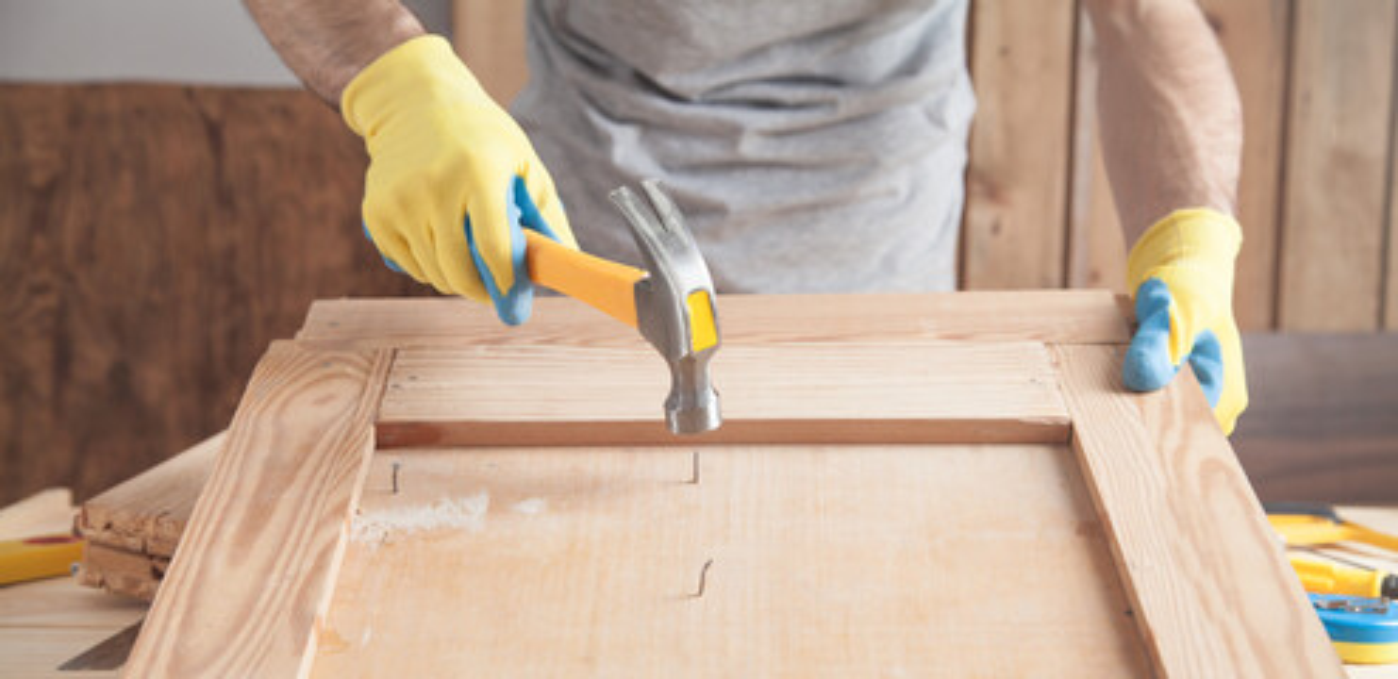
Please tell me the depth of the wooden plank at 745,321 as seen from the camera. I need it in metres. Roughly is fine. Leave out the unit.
1.2
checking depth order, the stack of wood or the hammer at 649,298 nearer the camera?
hammer
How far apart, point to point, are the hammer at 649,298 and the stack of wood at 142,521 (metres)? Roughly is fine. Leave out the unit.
0.4
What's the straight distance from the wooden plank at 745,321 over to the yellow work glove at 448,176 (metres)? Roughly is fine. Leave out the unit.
0.2
